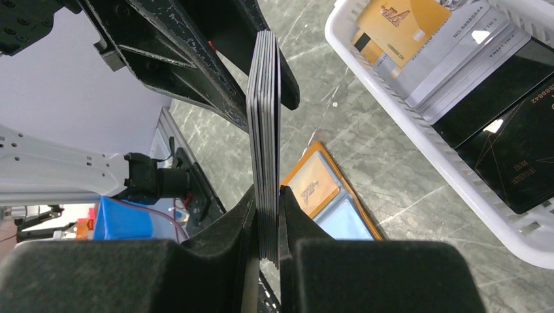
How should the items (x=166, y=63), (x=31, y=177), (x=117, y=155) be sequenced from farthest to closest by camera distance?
(x=117, y=155) > (x=31, y=177) > (x=166, y=63)

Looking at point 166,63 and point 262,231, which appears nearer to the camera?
point 262,231

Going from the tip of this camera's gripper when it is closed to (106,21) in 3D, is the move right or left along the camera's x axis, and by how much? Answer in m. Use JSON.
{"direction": "left", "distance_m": 0.075}

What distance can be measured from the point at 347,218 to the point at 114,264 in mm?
276

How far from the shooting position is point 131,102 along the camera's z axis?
0.745 meters

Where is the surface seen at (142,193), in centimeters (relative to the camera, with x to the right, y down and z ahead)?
(-25.2, 6.9, 50.7)

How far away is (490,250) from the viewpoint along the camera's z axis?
20.7 cm

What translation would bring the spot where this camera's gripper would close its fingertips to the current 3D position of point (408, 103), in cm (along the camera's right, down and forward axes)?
(11.4, -6.3, 9.3)

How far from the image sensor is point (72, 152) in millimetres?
426

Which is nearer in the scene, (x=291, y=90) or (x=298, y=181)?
(x=291, y=90)

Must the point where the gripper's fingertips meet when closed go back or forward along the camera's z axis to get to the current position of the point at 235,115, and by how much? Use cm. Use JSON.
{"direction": "back", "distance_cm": 2.3}

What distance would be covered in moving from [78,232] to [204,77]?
3.242 feet

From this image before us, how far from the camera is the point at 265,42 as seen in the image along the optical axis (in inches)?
4.02

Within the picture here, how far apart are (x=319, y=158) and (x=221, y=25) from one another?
8.36 inches

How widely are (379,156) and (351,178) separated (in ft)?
0.134

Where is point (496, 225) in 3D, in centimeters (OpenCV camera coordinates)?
(13.2, 4.3, 17.2)

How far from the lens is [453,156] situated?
0.213m

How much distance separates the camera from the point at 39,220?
1.190 metres

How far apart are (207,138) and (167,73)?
43.1 cm

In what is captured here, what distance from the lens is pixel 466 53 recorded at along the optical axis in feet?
0.695

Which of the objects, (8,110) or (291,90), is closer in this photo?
(291,90)

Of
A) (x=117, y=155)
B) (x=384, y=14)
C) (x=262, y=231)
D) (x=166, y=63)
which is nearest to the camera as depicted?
(x=262, y=231)

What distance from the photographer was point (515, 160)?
0.193 m

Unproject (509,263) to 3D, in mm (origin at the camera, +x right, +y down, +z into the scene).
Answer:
(161, 76, 198)

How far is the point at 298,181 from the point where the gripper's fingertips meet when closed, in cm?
20.4

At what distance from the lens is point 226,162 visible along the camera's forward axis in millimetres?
508

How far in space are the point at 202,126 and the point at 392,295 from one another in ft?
1.970
